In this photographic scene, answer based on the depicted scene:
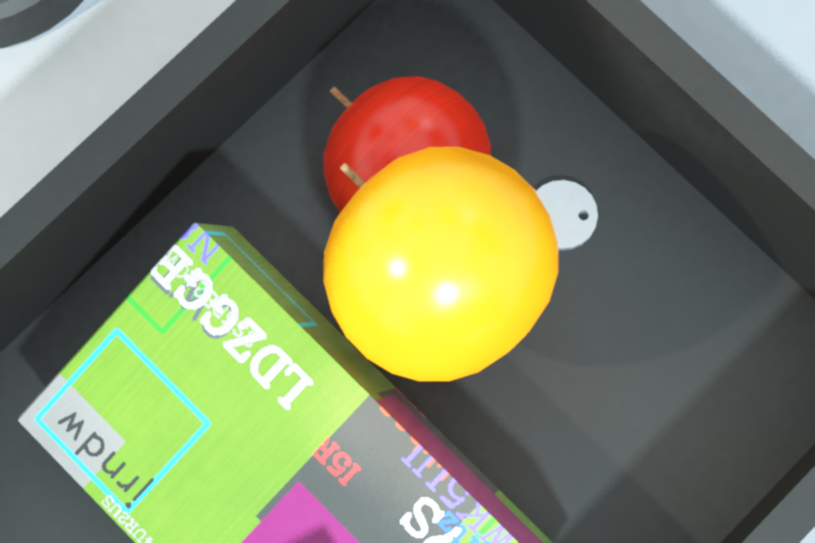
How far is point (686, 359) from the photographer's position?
26.17 inches

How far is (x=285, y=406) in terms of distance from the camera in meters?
0.601

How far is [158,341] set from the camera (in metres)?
0.610

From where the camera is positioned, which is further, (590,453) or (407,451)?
(590,453)

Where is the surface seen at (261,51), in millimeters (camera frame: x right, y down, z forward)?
(-51, -77, 636)

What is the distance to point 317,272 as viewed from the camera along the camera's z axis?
0.672 m

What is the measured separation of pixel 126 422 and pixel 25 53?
0.165 meters

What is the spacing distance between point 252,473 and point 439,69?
0.179m

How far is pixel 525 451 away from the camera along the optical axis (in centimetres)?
65.7

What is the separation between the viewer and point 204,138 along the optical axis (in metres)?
0.661

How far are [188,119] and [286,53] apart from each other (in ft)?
0.168

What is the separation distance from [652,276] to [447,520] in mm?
138

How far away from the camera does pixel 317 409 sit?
59.8 cm

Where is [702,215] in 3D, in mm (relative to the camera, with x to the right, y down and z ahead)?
(110, -21, 677)

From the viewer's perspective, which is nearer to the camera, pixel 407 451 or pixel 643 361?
pixel 407 451

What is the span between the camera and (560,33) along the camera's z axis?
2.180ft

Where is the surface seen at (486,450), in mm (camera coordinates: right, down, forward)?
(28, 65, 657)

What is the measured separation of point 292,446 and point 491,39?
0.187 meters

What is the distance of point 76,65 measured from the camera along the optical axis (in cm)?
69.3

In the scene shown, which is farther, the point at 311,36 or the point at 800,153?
the point at 311,36

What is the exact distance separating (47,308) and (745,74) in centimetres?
27.7
